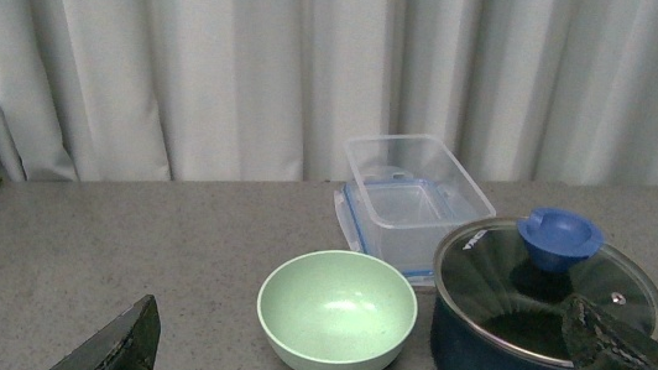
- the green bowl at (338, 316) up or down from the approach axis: Down.
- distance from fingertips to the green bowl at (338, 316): 37.6 cm.
